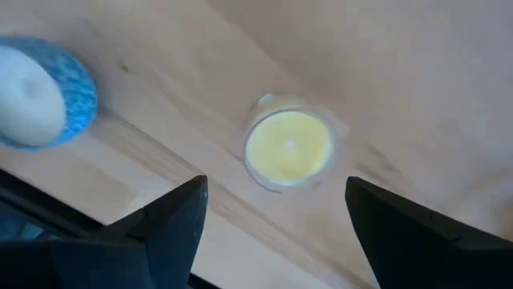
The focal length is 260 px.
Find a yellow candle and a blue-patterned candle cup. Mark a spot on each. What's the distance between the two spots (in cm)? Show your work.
Yellow candle: pixel (289, 145), depth ~ 14.4 cm
Blue-patterned candle cup: pixel (62, 67), depth ~ 13.5 cm
Offset across the image ~ 12.7 cm
Depth offset = 14.4 - 13.5 = 0.9 cm
Distance = sqrt(offset across the image**2 + depth offset**2) = sqrt(12.7**2 + 0.9**2) = 12.7 cm
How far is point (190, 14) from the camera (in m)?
0.151
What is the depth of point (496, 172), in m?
0.196
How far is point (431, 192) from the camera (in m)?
0.202
